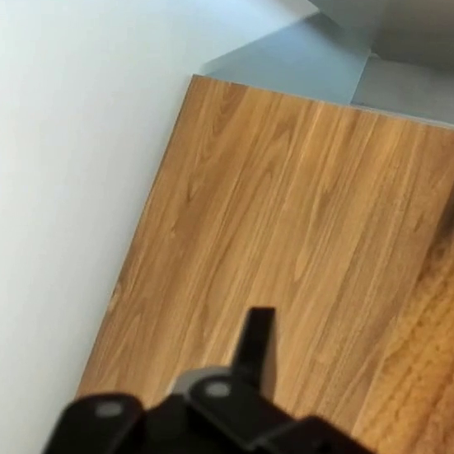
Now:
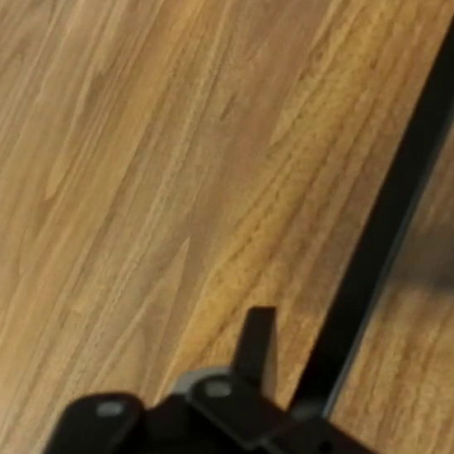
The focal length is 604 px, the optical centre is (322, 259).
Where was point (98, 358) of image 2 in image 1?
[337, 395]
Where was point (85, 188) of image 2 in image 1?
[321, 275]
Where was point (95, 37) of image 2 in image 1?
[321, 163]
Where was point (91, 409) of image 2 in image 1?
on the gripper
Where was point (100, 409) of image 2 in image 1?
on the gripper
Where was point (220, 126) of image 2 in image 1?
[413, 236]
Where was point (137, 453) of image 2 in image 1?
on the gripper
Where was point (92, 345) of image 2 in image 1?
[332, 385]
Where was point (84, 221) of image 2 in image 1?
[322, 298]
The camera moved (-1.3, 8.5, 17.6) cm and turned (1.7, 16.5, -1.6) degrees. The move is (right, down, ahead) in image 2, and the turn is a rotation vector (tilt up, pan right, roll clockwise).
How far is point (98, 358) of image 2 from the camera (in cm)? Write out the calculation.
Match in image 1: (337, 395)
Lens distortion: small
With the camera's turn undone = (337, 395) rotated by (-1.7, -16.5, 1.6) degrees = (154, 417)
Parallax in y = 417 - 358 = 59 px
Pixels from centre = 417 - 259 = 158 px
Depth = (focal length * move down - pixels from centre * move ahead) / parallax = (604 * 8.5 - 158 * 17.6) / 59 = (5134 - 2780.8) / 59 = 2353.2 / 59 = 39.9 cm
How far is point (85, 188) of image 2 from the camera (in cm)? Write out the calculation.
Match in image 1: (321, 275)
Lens distortion: small
With the camera's turn undone = (321, 275) rotated by (-1.7, -16.5, 1.6) degrees = (141, 292)
Parallax in y = 292 - 188 = 104 px
Pixels from centre = 292 - 259 = 33 px
Depth = (focal length * move down - pixels from centre * move ahead) / parallax = (604 * 8.5 - 33 * 17.6) / 104 = (5134 - 580.8) / 104 = 4553.2 / 104 = 43.8 cm
